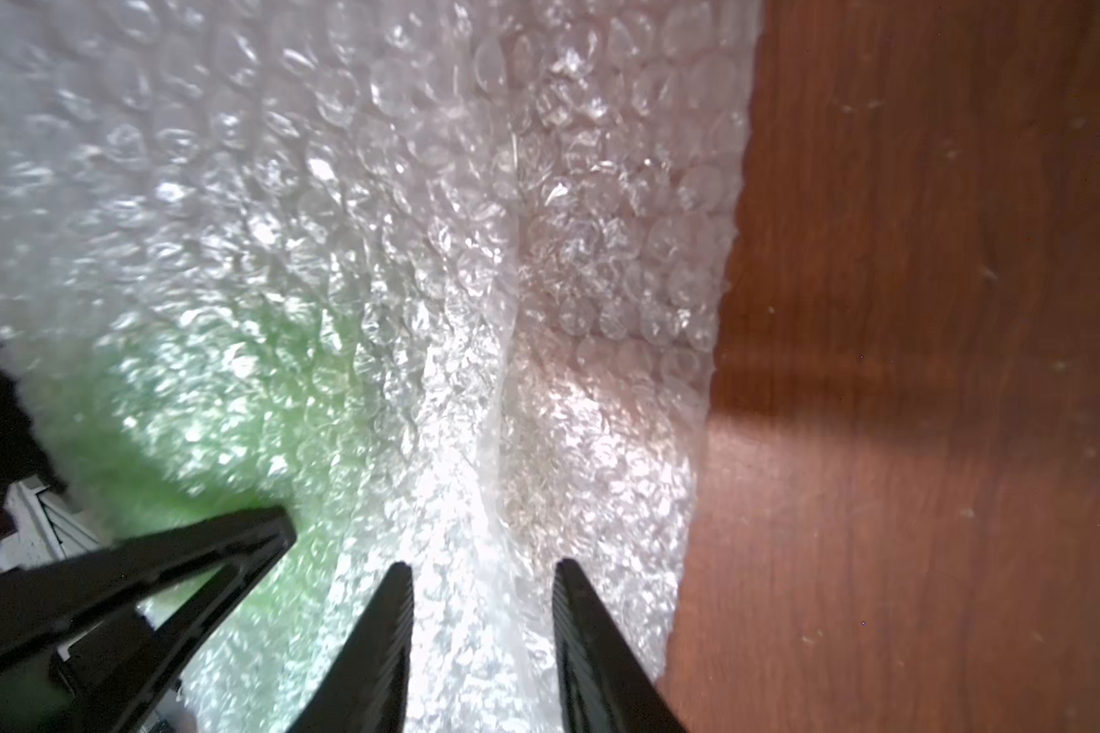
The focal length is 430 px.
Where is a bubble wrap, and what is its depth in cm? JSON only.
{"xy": [358, 132], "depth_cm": 9.0}
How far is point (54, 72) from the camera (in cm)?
8.6
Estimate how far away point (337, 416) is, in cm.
12.7
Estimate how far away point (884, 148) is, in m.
0.081
